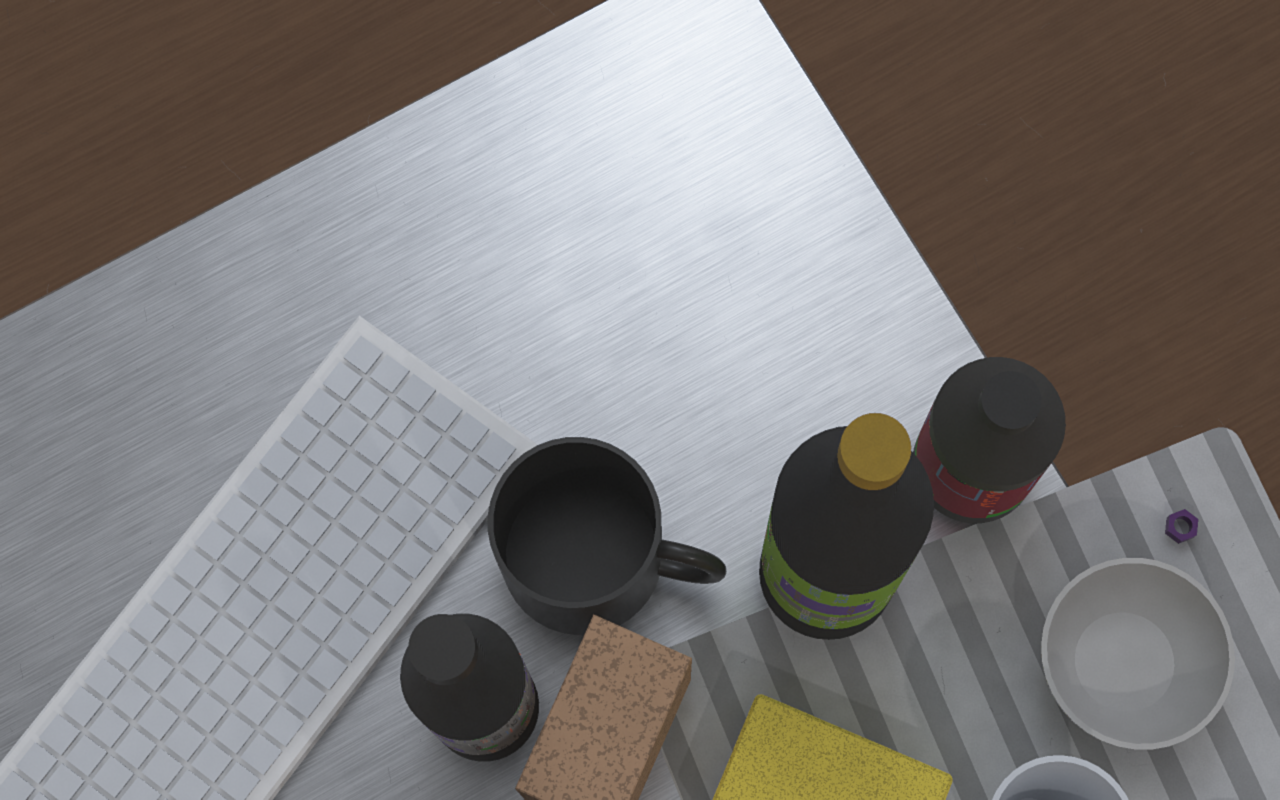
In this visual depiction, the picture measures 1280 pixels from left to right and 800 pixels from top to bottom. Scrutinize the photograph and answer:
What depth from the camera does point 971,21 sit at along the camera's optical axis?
2.235 metres

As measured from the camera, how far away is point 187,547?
3.949 feet

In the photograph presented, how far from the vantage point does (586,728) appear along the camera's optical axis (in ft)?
3.600

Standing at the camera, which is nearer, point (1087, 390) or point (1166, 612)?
point (1166, 612)

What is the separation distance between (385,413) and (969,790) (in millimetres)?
384

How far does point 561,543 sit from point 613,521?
0.032m

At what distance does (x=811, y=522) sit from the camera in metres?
1.000

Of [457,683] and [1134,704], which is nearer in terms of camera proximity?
[457,683]

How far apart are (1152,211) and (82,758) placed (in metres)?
1.353

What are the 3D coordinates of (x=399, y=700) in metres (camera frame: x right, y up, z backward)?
(-0.133, -0.166, -1.194)

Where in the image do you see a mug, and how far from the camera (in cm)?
[585,535], 121.2 cm

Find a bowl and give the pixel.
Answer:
[1137, 653]

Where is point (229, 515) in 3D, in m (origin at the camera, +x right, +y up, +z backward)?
(-0.228, -0.064, -1.205)

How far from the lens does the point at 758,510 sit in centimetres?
121.8

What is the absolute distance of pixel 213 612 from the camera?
3.908ft

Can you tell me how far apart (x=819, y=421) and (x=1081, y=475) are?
943 mm

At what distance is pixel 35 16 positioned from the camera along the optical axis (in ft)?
7.389

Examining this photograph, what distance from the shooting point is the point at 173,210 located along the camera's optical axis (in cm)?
219.6

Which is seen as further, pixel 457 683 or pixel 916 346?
pixel 916 346
